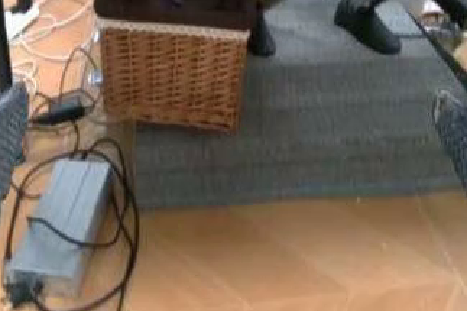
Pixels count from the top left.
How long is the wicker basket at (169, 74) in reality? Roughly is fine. I'd guess 29 cm.
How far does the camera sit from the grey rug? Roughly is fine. Depth: 107 cm.
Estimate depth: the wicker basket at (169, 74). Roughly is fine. Roughly 98 cm from the viewpoint.
